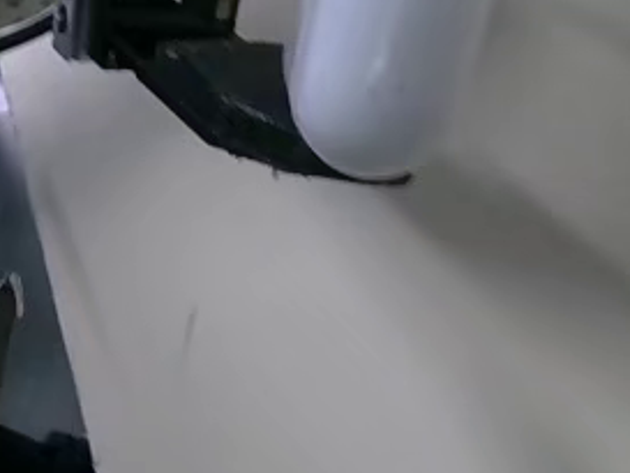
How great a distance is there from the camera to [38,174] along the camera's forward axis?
1.189 feet

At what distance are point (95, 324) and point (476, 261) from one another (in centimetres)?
14.0

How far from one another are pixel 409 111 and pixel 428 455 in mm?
115

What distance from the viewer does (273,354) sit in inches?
9.70

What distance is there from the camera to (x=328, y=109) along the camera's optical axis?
0.373 feet

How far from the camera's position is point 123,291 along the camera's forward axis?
0.30 m

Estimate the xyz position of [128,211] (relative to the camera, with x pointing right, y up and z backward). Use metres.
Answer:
(-0.066, 0.009, -0.315)

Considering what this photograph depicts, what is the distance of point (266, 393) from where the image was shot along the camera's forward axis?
24.2cm

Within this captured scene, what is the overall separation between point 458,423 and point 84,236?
6.78 inches

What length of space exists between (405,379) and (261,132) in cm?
8.8

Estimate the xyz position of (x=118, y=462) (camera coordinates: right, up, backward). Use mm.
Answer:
(-58, -67, -266)

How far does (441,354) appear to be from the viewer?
21.5 centimetres

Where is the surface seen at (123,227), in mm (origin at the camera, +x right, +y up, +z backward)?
(-67, 3, -313)

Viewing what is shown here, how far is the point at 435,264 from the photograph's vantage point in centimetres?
22.7

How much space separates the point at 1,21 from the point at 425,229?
0.14 metres

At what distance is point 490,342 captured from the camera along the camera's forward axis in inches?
8.21

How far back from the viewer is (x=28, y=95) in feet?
1.30
